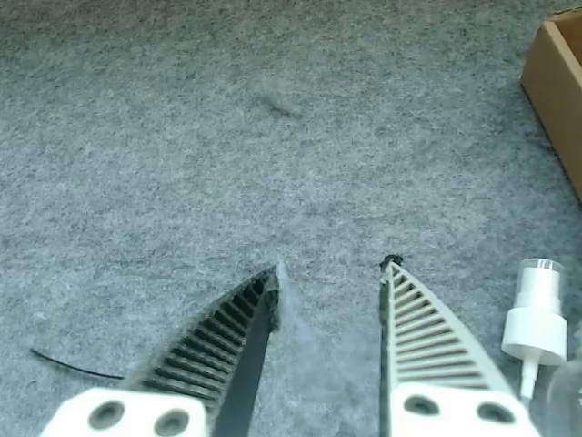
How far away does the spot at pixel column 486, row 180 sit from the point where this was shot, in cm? About 21.6 cm.
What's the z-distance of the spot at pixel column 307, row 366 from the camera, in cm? About 18.8 cm.
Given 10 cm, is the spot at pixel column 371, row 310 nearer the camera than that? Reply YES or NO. NO
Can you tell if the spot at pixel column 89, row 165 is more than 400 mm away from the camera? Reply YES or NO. NO
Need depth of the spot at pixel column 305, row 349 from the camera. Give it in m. The depth is 0.191 m.
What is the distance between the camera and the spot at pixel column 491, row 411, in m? The depth is 0.072 m.
